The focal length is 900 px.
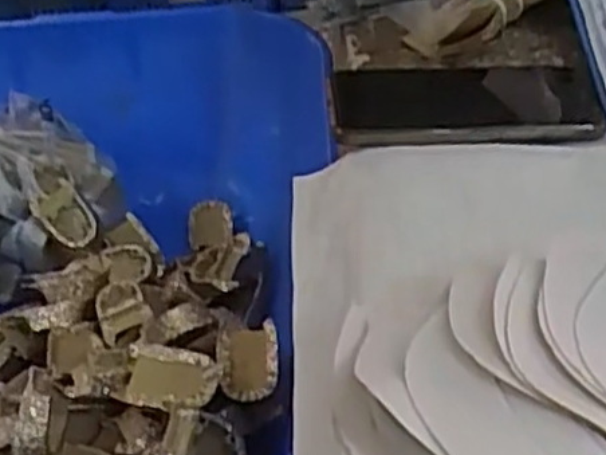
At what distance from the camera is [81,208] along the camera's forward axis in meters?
0.756

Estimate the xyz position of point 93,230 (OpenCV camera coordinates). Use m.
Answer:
(-0.177, 0.002, 0.755)

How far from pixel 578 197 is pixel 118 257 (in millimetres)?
423

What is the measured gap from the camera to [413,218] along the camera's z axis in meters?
0.484

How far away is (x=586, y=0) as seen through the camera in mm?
625

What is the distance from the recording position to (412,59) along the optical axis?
2.041 feet

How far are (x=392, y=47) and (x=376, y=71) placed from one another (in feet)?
0.138

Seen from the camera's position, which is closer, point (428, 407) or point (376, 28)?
point (428, 407)

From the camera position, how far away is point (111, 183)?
81.4 centimetres

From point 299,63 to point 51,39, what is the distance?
283 millimetres

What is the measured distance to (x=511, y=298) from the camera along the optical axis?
1.216 feet

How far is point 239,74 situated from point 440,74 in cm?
35.2

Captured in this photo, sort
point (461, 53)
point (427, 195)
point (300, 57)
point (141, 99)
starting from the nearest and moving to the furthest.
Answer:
1. point (427, 195)
2. point (461, 53)
3. point (300, 57)
4. point (141, 99)

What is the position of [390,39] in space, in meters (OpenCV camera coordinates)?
(0.064, -0.136, 0.649)

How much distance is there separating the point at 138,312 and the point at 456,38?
1.009ft

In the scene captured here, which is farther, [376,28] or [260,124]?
[260,124]

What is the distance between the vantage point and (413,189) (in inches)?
20.07

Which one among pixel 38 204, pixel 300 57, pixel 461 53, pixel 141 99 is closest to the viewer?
pixel 461 53

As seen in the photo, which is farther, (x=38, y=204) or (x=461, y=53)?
(x=38, y=204)

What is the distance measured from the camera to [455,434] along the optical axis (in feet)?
1.049

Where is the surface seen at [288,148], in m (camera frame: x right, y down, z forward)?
(-0.014, -0.077, 0.867)

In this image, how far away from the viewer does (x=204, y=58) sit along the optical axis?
91.9 cm

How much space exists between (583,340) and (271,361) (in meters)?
0.296
